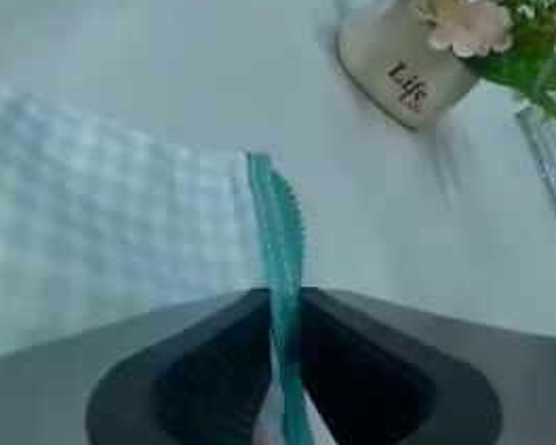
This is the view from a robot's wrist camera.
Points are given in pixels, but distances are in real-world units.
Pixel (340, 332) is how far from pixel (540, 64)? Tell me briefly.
Around 0.221 m.

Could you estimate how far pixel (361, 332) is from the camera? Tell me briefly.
Depth: 0.083 m.

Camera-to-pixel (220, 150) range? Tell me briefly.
Roughly 0.152 m from the viewpoint.

